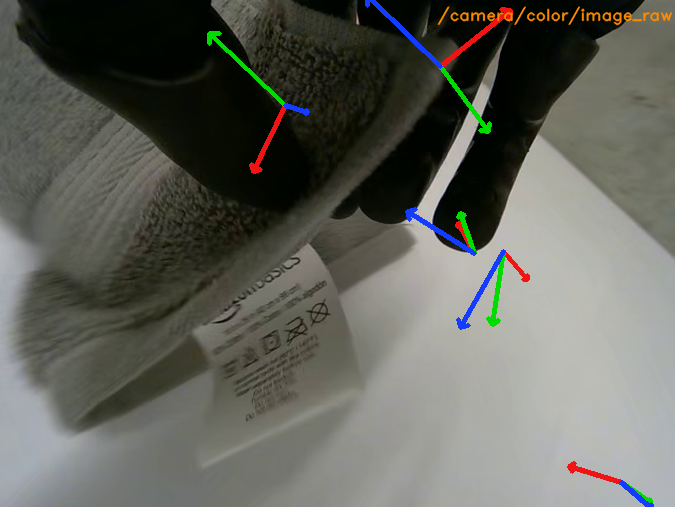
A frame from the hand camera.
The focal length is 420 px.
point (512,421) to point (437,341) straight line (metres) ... 0.064
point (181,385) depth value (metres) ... 0.181
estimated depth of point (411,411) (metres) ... 0.222
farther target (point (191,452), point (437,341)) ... point (437,341)
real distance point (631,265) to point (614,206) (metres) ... 0.128
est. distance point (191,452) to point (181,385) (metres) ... 0.028
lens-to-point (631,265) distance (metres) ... 0.463
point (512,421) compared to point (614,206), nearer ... point (512,421)
